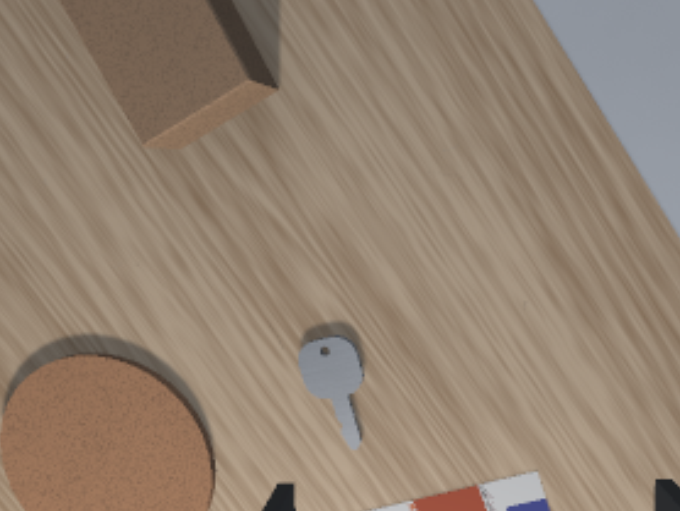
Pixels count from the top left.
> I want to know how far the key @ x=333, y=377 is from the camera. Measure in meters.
About 0.242 meters.
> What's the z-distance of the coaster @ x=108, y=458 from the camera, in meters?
It's roughly 0.275 meters from the lens.
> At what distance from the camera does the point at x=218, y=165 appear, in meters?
I'd estimate 0.244 meters.
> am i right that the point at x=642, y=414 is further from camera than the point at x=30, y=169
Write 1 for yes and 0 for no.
0
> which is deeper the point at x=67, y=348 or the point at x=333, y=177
The point at x=67, y=348 sits farther back.
